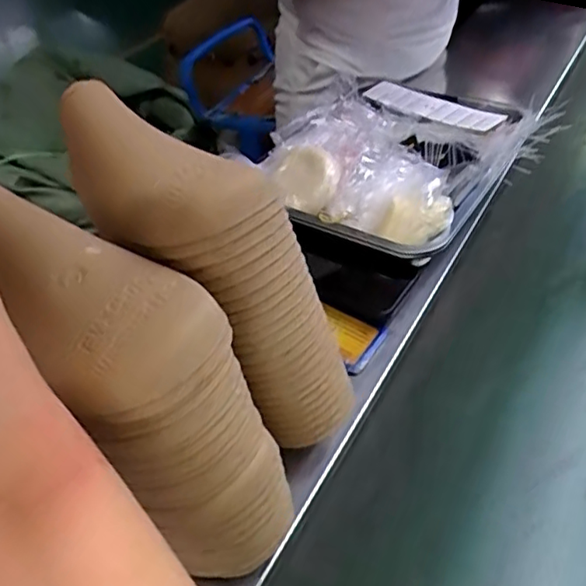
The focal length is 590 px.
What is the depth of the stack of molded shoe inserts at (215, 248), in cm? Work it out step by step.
Edges: (74, 82), (350, 410)
True size ≈ 30.7 cm
Size in the image = √((350 - 74)² + (410 - 82)²) = 429 px
Distance from the camera = focal length · true size / size in the image = 590 · 30.7 / 429 = 42.2 cm
